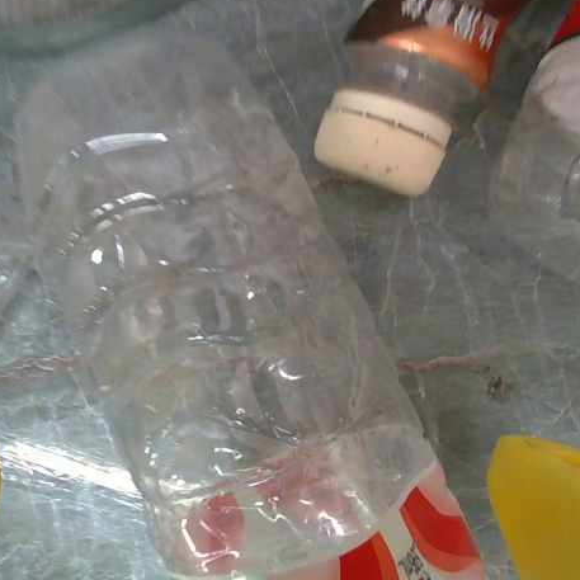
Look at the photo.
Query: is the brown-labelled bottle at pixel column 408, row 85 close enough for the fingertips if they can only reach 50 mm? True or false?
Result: False.
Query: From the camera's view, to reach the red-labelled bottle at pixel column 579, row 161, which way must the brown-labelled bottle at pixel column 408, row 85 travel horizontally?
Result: right
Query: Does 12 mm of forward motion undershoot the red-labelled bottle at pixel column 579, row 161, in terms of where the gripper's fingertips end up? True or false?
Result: True.
